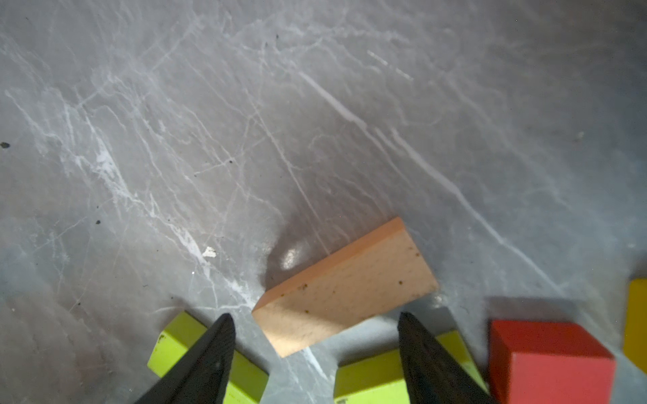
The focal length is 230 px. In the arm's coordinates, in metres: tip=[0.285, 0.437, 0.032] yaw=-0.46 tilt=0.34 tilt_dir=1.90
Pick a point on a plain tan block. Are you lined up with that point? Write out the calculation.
Plain tan block: pixel (346, 286)
Spot straight below the gripper: (314, 324)
Offset right in the picture ≈ 0.013 m
Offset up in the picture ≈ 0.019 m
Picture right, in the arm's axes = (cos(yaw), sin(yaw)) = (cos(-0.46), sin(-0.46)) = (0.896, -0.444)
Picture up, in the arm's axes = (-sin(yaw), cos(yaw)) = (0.444, 0.896)
Move = offset right * picture right + offset up * picture up = 0.013 * (0.896, -0.444) + 0.019 * (0.444, 0.896) = (0.020, 0.011) m
Goal = tip + move = (0.285, 0.437) + (0.020, 0.011) = (0.305, 0.448) m
Length of the move = sqrt(0.020^2 + 0.011^2) = 0.023 m
Lined up (within 0.02 m)? 0.023 >= 0.02, so no
